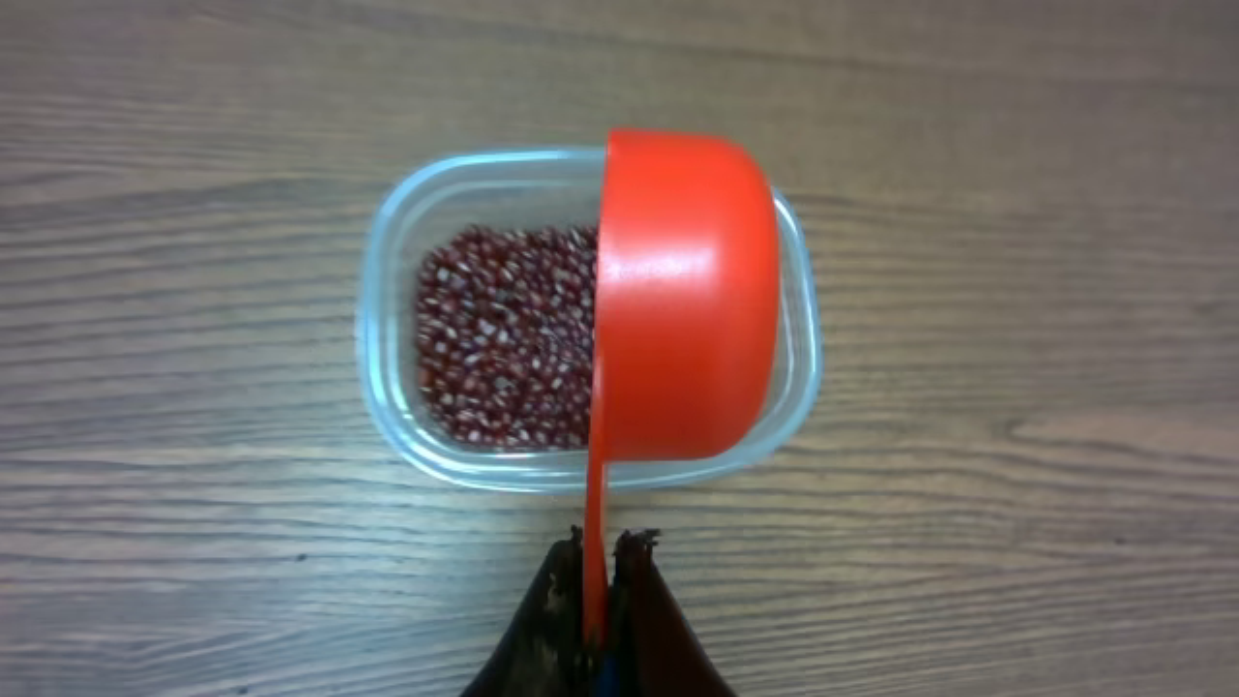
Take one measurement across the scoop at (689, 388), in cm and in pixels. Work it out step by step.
Actual size: about 2.7 cm
Opposite edges: (593, 384), (763, 392)
Size in the image = sqrt((763 - 593)^2 + (392 - 384)^2) = 170 px
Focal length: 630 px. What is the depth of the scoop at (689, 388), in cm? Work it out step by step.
Depth = focal length * actual size / size in the image = 630 * 2.7 / 170 = 10.0 cm
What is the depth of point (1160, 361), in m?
0.336
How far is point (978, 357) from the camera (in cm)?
31.8
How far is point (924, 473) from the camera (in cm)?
30.0
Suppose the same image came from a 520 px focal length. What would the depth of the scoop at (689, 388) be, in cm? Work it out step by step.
Depth = focal length * actual size / size in the image = 520 * 2.7 / 170 = 8.3 cm
